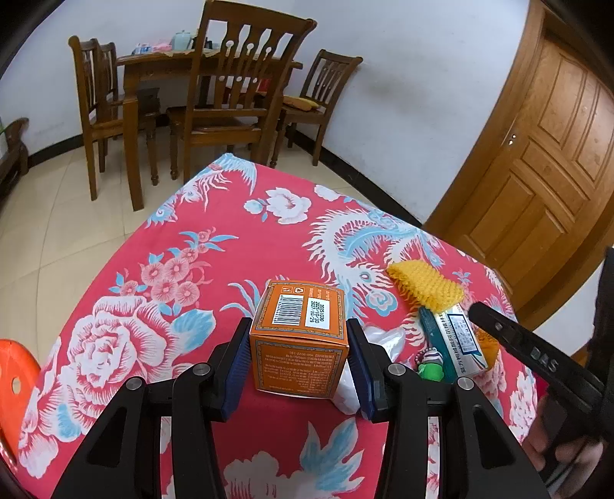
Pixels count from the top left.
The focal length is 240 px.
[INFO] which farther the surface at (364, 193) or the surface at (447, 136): the surface at (364, 193)
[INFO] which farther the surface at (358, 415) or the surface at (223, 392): the surface at (358, 415)
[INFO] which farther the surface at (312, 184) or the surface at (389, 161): the surface at (389, 161)
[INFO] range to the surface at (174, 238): 201 mm
